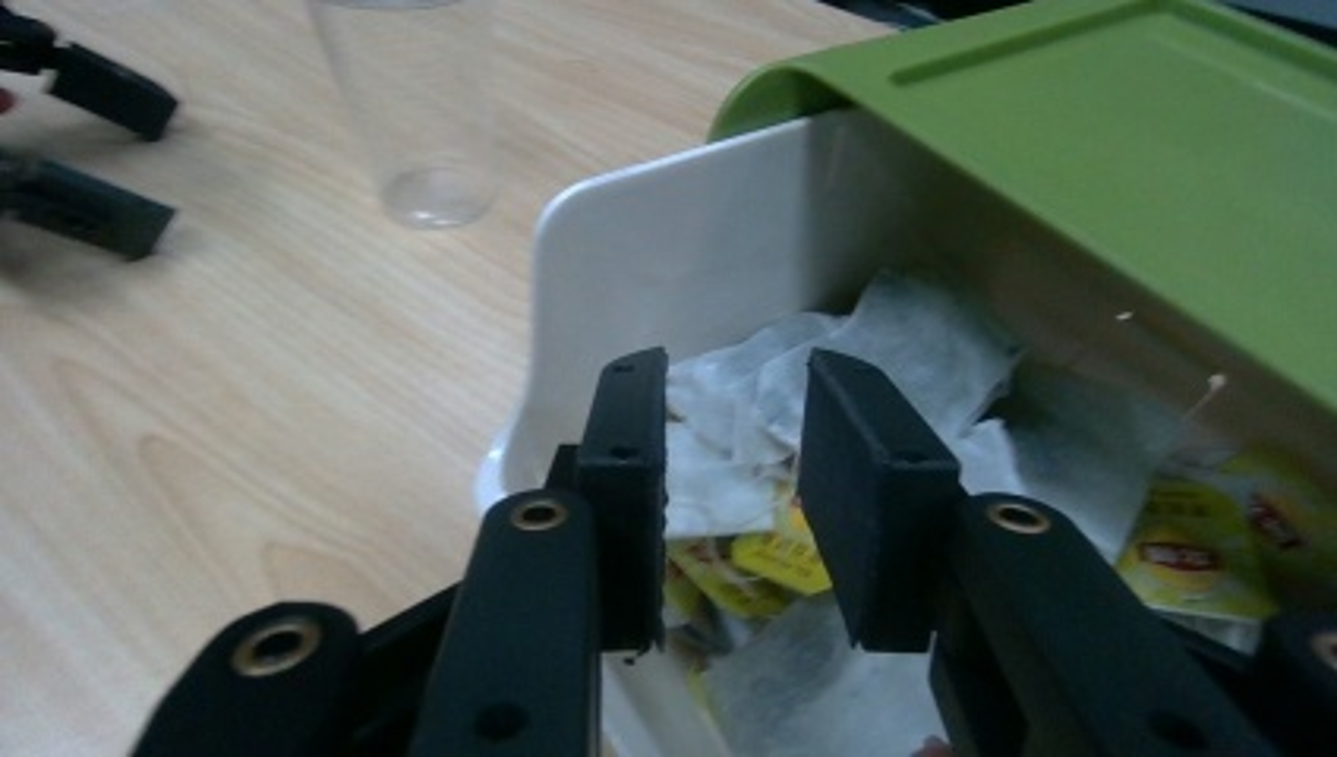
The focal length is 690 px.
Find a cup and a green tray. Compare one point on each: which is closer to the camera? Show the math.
Cup: pixel (405, 45), depth ~ 21.8 cm
Green tray: pixel (1133, 115), depth ~ 13.4 cm
Compare the depths: 13.4 < 21.8
Answer: green tray
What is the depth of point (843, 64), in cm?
12.7
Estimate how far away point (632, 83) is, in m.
0.38
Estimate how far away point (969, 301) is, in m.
0.17
